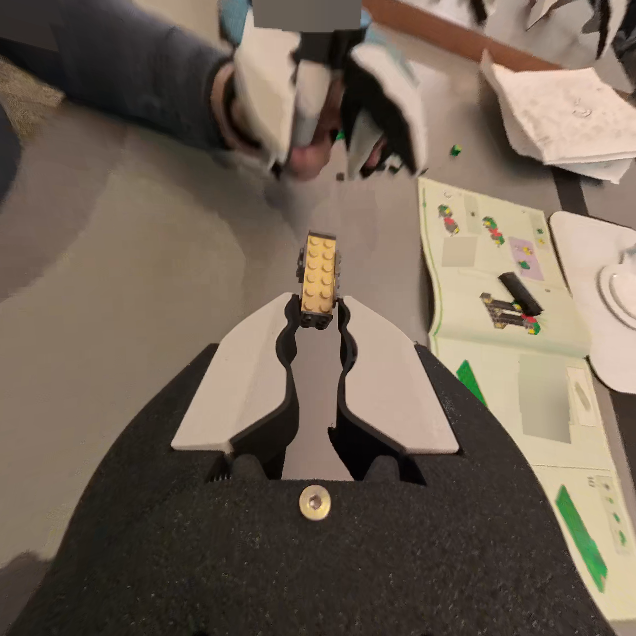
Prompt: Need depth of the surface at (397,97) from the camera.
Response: 129 millimetres

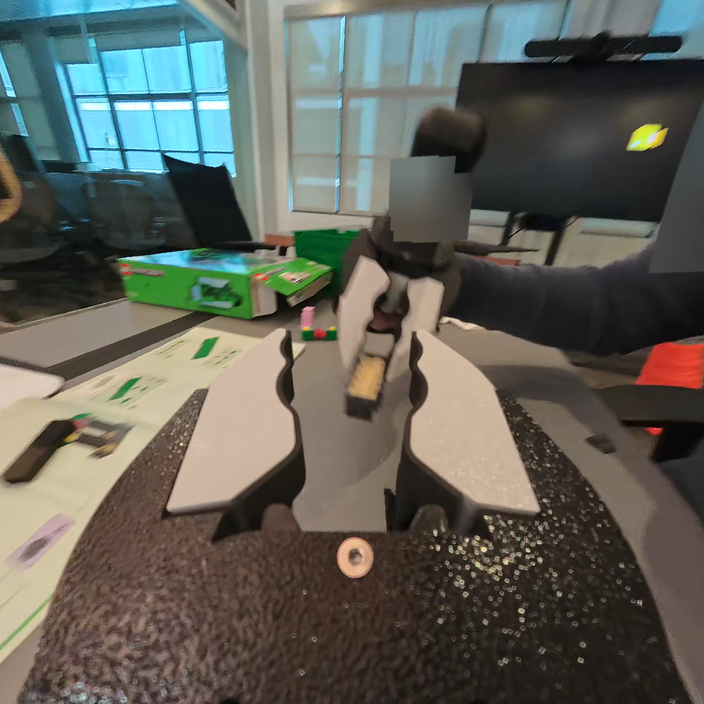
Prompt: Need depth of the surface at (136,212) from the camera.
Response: 3048 millimetres

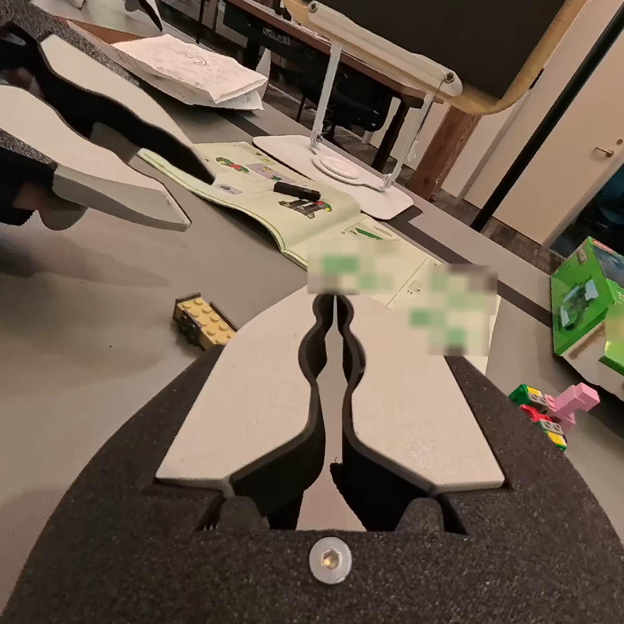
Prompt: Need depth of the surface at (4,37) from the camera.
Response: 163 millimetres

